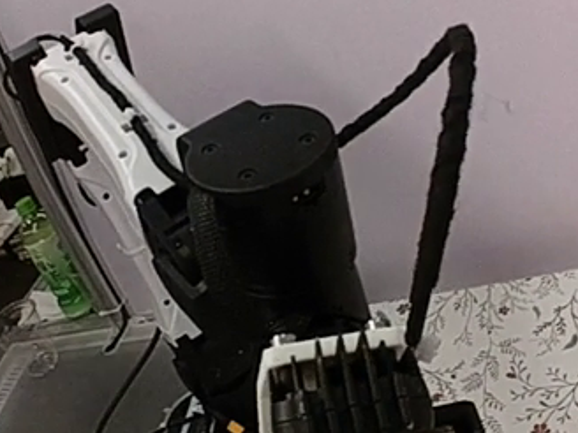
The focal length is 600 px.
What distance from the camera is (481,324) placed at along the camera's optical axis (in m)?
0.644

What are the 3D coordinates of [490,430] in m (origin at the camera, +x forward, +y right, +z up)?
(0.519, 0.187, -0.202)

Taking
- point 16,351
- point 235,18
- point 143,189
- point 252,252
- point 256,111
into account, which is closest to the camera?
point 252,252

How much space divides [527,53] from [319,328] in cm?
49.5

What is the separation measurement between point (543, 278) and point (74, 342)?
0.678m

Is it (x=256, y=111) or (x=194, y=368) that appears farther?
(x=194, y=368)

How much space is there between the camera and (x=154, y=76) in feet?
2.263

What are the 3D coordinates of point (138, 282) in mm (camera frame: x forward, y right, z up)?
(844, -217, -93)

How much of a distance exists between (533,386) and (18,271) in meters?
3.150

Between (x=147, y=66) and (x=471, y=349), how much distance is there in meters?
0.490

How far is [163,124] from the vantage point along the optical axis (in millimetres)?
355

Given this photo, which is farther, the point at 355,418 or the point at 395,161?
the point at 395,161

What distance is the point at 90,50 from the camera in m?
0.399

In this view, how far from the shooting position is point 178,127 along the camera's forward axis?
35.7 cm

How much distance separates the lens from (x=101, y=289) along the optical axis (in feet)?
2.801

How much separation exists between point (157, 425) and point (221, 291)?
0.505 metres

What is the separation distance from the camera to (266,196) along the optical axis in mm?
200

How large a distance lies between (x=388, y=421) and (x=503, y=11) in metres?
0.571

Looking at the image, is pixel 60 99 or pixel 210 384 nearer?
pixel 60 99

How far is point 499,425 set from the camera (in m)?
0.519

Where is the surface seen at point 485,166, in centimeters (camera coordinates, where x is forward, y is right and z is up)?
(68.2, 23.1, 6.1)

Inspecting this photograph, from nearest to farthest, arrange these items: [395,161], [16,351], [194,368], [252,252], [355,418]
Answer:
[355,418] < [252,252] < [194,368] < [395,161] < [16,351]

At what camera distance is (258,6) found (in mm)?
628
